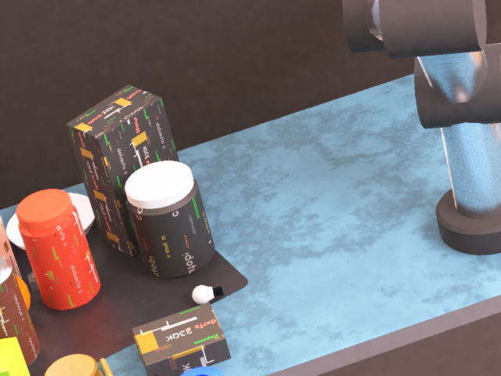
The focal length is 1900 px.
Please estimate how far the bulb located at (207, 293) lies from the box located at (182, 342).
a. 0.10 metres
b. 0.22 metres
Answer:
a.
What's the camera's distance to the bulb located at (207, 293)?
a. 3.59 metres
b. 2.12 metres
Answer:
b.
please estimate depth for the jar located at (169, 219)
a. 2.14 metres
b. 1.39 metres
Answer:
a.
